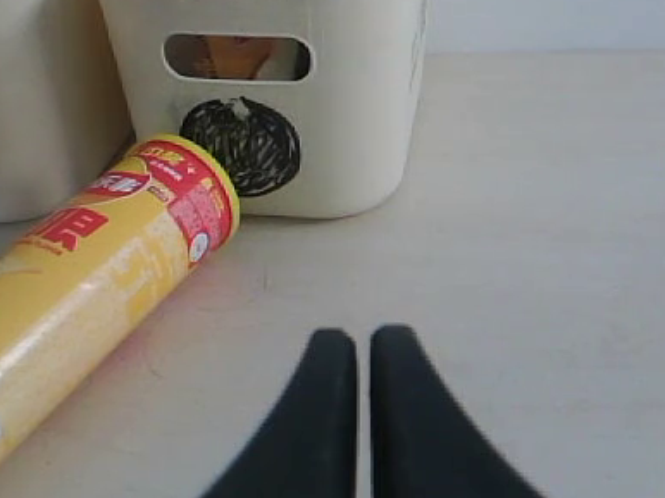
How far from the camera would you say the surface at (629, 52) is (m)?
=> about 0.669 metres
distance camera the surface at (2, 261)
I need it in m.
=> about 0.364 metres
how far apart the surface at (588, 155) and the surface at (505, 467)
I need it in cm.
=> about 48.8 centimetres
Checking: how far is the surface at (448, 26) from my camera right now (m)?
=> about 0.668 metres
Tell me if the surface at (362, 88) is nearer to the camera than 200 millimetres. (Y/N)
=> N
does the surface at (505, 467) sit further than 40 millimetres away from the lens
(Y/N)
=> Y
